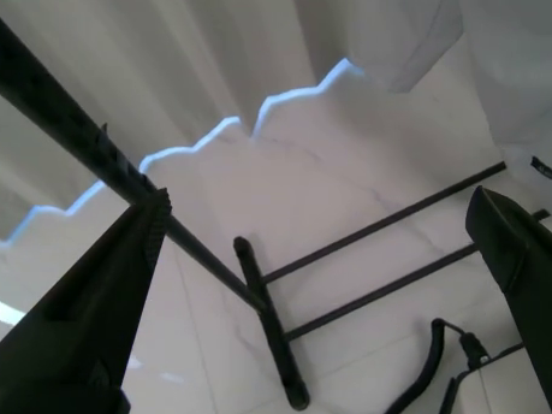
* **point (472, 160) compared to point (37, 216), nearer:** Point (472, 160)
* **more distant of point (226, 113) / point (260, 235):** Point (226, 113)
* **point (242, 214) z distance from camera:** 103 cm
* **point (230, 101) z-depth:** 109 cm
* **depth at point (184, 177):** 114 cm
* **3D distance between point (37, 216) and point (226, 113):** 66 cm
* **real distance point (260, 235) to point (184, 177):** 32 cm
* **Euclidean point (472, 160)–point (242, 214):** 58 cm
